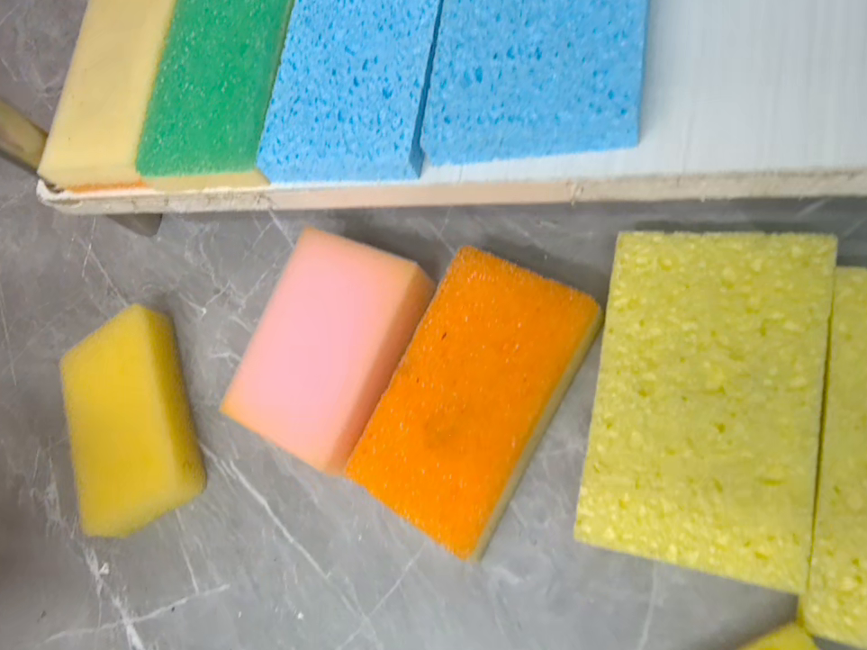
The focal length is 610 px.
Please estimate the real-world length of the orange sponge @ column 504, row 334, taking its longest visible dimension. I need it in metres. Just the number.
0.113
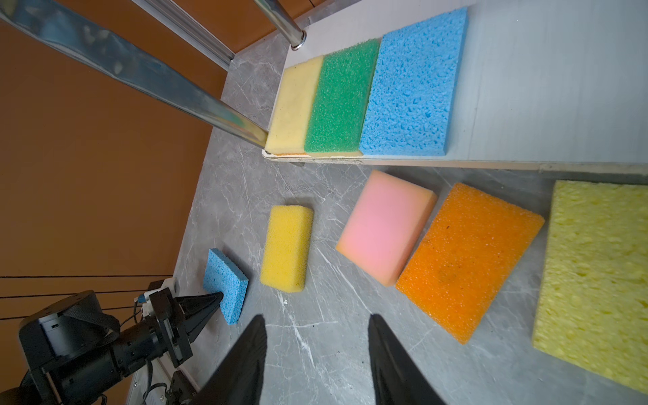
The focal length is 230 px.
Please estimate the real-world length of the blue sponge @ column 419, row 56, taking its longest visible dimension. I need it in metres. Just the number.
0.122
